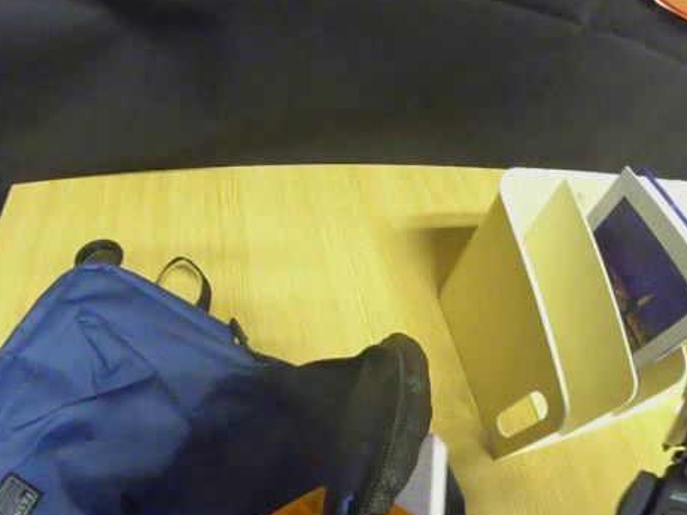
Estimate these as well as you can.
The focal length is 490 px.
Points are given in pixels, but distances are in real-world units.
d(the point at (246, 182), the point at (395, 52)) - 0.269 meters
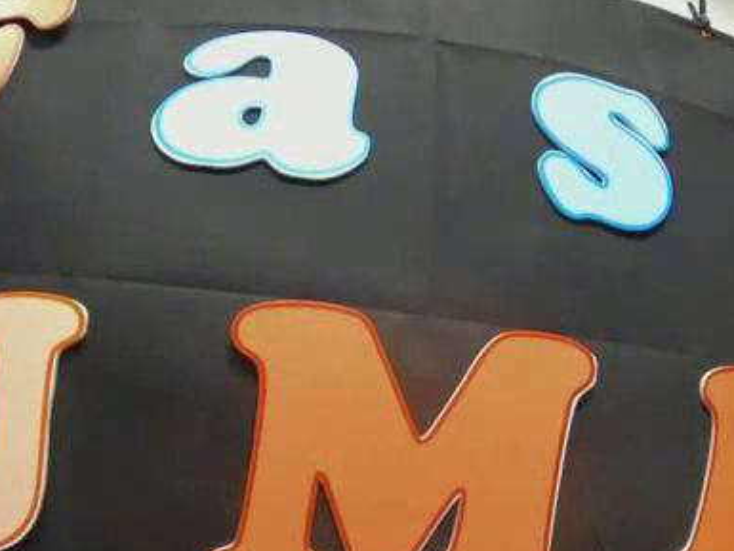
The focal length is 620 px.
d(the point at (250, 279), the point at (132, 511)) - 0.284 meters
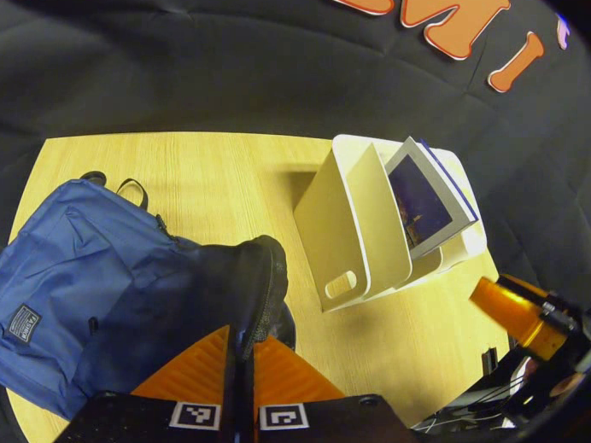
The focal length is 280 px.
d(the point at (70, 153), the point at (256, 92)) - 0.412 meters
